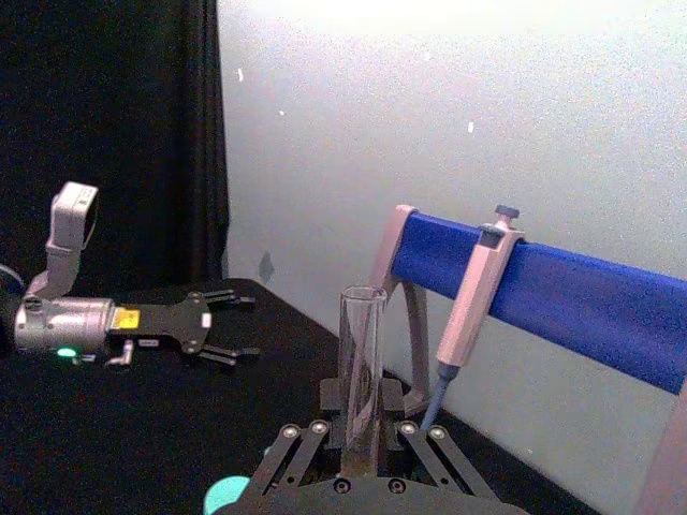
3D dist the point at [253, 376] to the point at [232, 413] (centimeters):
8.7
3D dist the point at [672, 261] to the point at [209, 222] (centimeters):
93.0
3D dist the point at [114, 58] to the point at [532, 89] (centimeters):
85.1
the point at [532, 89] depth value (centimeters):
42.7
the point at [232, 413] distance from lens (centimeters):
52.0
the point at [253, 376] range from camera (centimeters):
60.4
